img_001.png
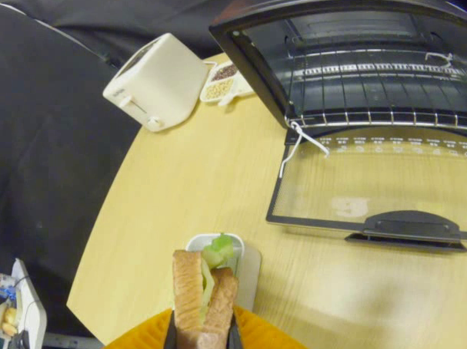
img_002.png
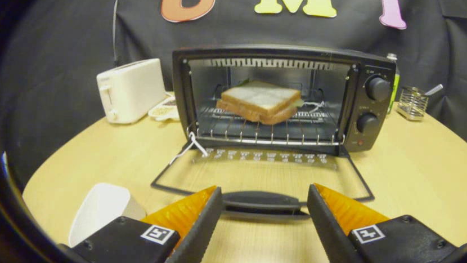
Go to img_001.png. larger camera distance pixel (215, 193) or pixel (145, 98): pixel (145, 98)
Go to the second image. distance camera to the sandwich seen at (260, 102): 26.3 cm
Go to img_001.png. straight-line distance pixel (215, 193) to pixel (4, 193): 82.5 cm
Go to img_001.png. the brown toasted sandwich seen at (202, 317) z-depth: 10.4 cm
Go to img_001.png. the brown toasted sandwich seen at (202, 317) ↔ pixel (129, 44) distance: 87.5 cm
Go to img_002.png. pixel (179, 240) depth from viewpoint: 7.7 cm
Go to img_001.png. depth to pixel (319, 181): 26.9 cm
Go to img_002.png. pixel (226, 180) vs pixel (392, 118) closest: pixel (226, 180)
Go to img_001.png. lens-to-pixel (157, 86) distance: 39.3 cm
